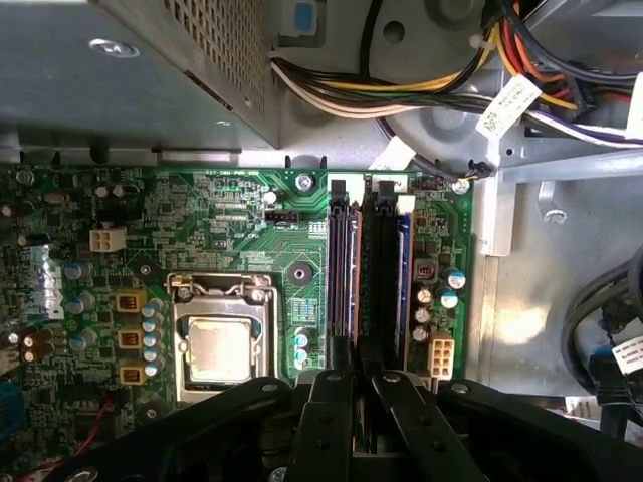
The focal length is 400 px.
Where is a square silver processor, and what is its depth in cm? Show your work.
Position in the image: (219, 341)
Endpoints: (220, 317), (220, 382)
Span in the image = 382 - 317 = 65 px
Physical span ≈ 3.3 cm
Depth = focal length * physical span / span in the image = 400 * 3.3 / 65 = 20.3 cm
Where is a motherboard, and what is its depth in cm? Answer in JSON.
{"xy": [162, 286], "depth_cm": 19.2}
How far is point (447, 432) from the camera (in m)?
0.085
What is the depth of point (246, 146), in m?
0.175
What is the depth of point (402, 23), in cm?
18.4
